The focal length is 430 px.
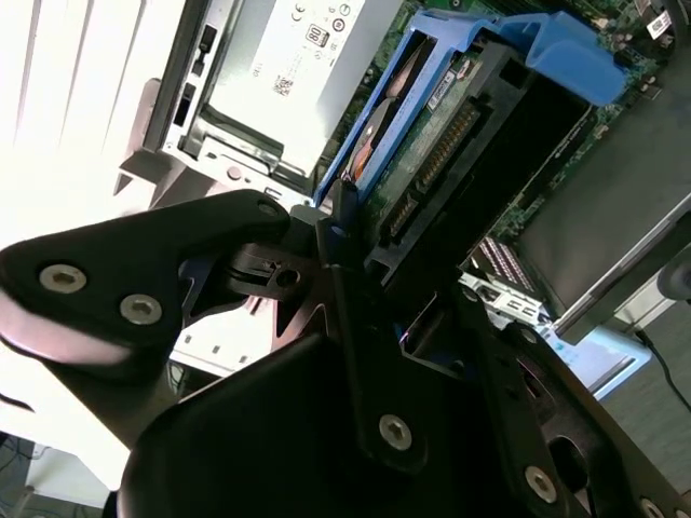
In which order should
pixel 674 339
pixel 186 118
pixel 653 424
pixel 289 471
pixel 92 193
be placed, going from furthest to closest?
pixel 653 424, pixel 674 339, pixel 92 193, pixel 186 118, pixel 289 471

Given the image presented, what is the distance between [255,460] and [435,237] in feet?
0.24

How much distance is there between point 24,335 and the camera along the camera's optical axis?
65 mm

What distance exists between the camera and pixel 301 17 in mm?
235

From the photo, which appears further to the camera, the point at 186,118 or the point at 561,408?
the point at 186,118

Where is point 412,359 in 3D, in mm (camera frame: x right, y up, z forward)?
(14, -22, 90)

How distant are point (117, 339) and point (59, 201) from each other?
1.614 ft

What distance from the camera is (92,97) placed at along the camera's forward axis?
1.331 feet

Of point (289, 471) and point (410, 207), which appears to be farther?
point (410, 207)

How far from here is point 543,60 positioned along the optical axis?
0.286ft

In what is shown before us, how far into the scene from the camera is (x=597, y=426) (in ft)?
0.32

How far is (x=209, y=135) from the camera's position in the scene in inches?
10.23

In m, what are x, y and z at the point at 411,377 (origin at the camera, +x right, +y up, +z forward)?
(0.013, -0.023, 0.083)

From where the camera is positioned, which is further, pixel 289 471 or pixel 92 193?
pixel 92 193

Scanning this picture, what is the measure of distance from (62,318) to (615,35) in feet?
1.48

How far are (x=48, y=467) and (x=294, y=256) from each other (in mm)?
2449

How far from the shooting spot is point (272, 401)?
69 millimetres

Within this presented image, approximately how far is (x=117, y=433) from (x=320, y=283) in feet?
0.17

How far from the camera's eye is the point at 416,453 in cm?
6.5

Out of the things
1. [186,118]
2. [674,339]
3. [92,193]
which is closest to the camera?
[186,118]

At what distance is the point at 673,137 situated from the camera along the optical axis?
343 mm

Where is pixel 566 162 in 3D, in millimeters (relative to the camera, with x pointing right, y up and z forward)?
(225, 96, 430)

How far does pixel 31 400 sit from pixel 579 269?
397 mm
